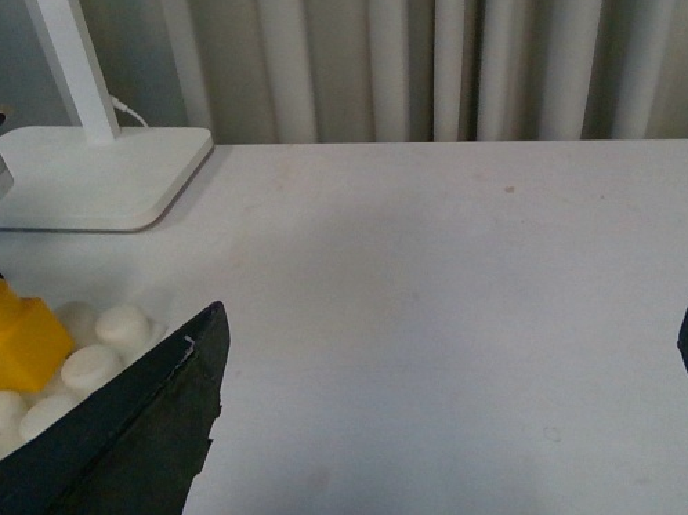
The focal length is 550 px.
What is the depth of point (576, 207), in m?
0.44
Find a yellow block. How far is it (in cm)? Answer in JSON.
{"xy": [15, 341], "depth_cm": 25.2}
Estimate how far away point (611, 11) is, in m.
0.54
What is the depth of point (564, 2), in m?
0.50
